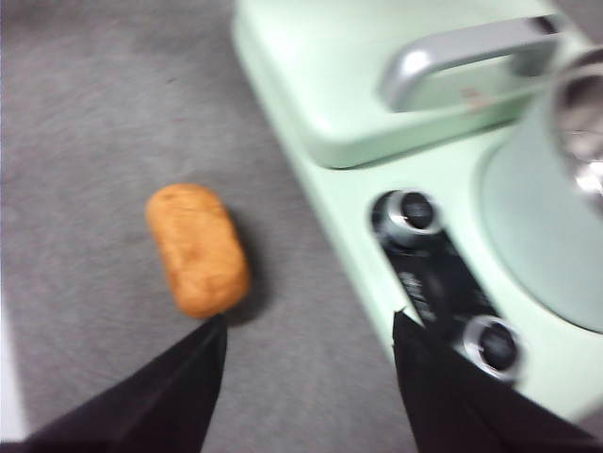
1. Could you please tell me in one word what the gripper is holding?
Nothing
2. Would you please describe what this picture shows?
An orange-brown, rounded oblong object lies on a dark grey surface beside a pale green appliance-like item with a metal handle and black and silver knobs, with dark gripper fingers at the bottom edge.
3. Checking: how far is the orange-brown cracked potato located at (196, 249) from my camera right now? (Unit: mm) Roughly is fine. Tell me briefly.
Depth: 258 millimetres.
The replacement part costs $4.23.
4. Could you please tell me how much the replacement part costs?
The replacement part costs $4.23.
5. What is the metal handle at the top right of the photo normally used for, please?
A handle like that is normally used for gripping something to lift, pull or open it.
